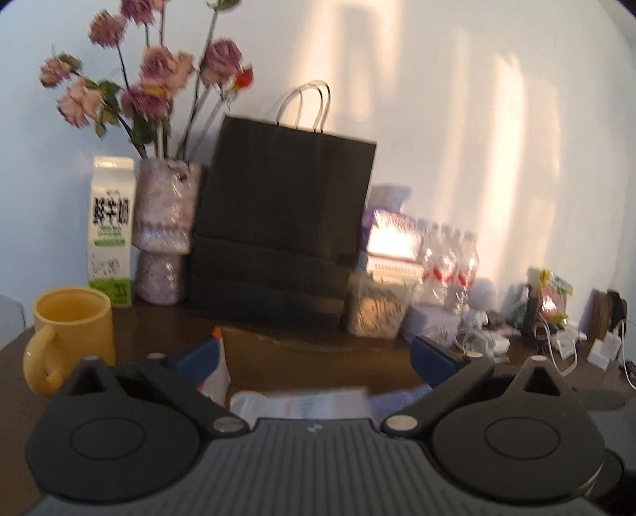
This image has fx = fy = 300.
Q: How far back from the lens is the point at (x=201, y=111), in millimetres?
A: 472 millimetres
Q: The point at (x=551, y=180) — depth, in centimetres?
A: 64.1 centimetres
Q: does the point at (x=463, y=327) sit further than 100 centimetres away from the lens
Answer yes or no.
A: No
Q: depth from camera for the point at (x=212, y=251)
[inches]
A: 17.7 inches
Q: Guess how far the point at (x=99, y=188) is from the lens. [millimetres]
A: 333 millimetres
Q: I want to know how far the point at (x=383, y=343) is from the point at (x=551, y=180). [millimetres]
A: 702 millimetres
